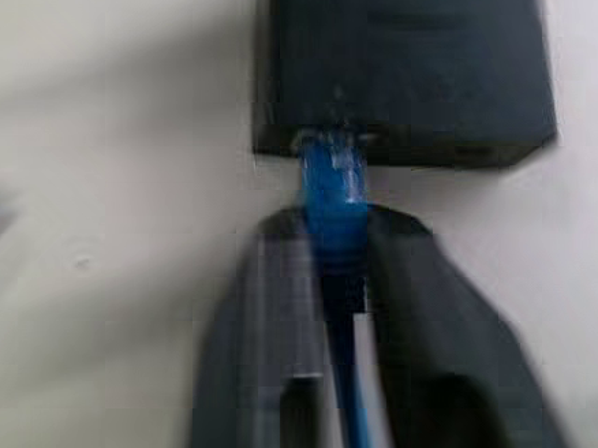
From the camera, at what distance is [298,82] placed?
91 mm

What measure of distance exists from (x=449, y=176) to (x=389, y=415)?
5.3 cm

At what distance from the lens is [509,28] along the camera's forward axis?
0.100m

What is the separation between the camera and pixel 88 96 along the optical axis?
10.8 cm

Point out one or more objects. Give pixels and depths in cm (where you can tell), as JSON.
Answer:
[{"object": "blue Ethernet cable", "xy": [335, 191]}, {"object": "small black box", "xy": [403, 36], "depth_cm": 9.5}]

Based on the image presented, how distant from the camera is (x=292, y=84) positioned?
3.58 inches

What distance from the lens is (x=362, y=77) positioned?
0.092 m

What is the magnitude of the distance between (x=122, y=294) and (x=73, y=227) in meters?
0.016

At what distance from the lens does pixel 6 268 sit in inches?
3.81

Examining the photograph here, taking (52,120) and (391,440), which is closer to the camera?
(391,440)

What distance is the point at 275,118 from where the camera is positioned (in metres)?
0.092

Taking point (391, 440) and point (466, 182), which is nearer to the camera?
point (391, 440)

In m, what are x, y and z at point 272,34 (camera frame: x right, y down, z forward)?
(-0.005, -0.033, 0.093)

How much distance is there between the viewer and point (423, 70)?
94mm

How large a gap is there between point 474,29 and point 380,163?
30 millimetres

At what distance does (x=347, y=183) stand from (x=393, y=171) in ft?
0.065

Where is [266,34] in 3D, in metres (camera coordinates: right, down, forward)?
(-0.006, -0.034, 0.094)
